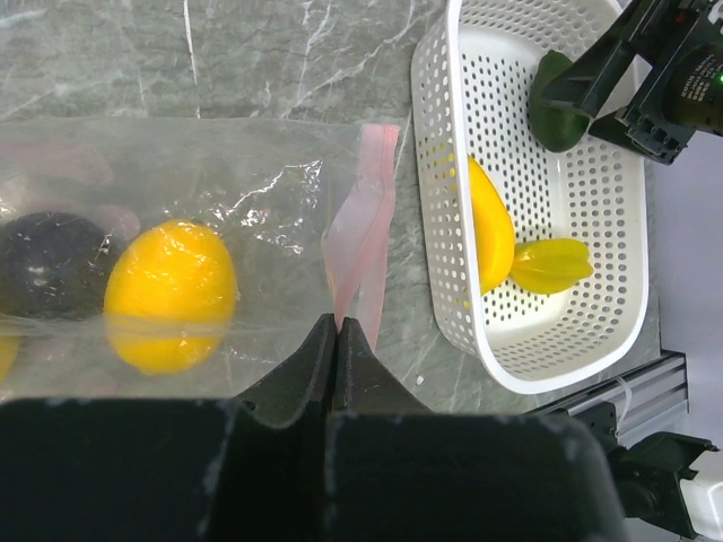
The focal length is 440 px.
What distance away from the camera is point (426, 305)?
0.42 meters

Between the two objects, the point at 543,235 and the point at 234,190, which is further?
the point at 543,235

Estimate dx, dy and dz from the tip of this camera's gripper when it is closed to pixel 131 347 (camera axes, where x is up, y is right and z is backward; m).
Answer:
(-0.021, -0.114, -0.081)

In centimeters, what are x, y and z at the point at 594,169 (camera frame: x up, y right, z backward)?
(11.1, 25.2, -47.0)

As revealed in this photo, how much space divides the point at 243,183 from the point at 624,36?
1.000ft

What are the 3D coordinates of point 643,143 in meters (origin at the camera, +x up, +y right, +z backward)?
(0.105, 0.230, -0.354)

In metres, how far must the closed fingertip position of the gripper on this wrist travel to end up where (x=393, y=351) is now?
0.26

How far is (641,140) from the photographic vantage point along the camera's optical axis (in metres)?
0.35

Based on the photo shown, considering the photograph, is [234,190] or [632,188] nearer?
[234,190]

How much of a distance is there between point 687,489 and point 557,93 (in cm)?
36.0

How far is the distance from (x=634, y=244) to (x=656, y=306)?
0.25 meters

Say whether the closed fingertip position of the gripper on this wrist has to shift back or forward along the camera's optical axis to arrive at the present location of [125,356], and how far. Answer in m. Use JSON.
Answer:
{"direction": "forward", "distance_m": 0.084}

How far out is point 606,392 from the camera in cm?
55.9

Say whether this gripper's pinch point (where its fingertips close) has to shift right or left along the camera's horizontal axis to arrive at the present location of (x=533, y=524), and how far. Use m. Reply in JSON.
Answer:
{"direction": "right", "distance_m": 0.017}

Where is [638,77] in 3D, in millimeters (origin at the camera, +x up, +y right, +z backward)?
(191, 272, -425)

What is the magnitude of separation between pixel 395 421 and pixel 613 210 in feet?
1.66

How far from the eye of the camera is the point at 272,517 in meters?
0.05

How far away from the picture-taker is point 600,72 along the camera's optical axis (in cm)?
34.0

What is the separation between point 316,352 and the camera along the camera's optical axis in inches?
4.20

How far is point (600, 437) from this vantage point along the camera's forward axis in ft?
1.66

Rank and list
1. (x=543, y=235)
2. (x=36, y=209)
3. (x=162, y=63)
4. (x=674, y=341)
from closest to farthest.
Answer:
(x=36, y=209) → (x=162, y=63) → (x=543, y=235) → (x=674, y=341)

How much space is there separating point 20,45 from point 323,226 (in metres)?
0.23

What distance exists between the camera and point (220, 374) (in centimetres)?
32.8

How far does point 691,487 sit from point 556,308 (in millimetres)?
200

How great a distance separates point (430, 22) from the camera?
1.348 ft

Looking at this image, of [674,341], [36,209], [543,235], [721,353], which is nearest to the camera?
[36,209]

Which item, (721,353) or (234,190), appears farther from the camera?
(721,353)
